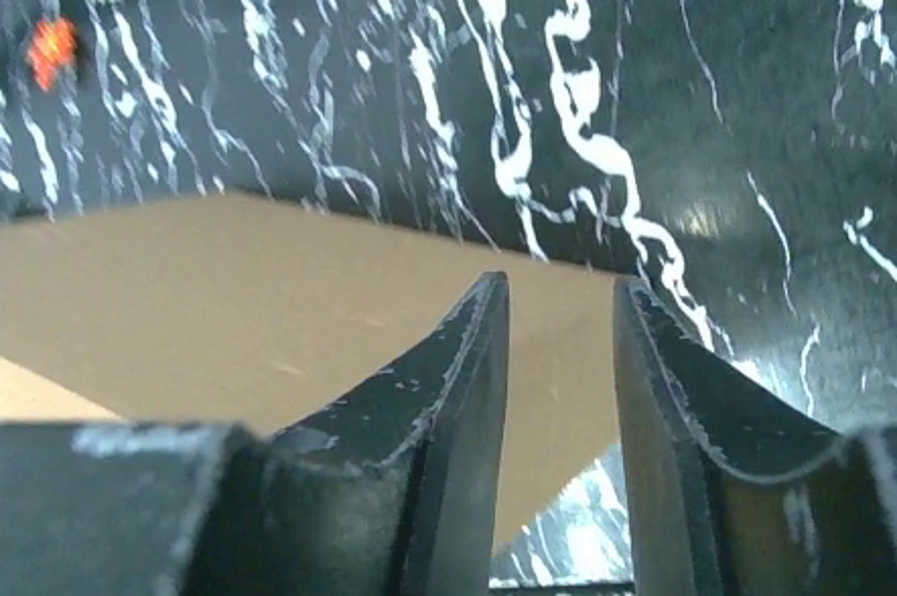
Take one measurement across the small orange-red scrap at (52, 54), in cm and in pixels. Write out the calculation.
Actual size ~ 4.2 cm
Endpoints: (52, 21), (52, 86)
Size in the image = 86 - 21 = 65 px
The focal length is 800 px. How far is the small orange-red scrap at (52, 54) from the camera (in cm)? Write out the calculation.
Distance = focal length * actual size / size in the image = 800 * 4.2 / 65 = 51.7 cm
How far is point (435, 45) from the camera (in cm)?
36.1
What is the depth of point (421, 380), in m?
0.095
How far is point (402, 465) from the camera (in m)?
0.065
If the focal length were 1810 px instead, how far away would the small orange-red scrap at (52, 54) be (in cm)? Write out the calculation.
Distance = focal length * actual size / size in the image = 1810 * 4.2 / 65 = 117.0 cm
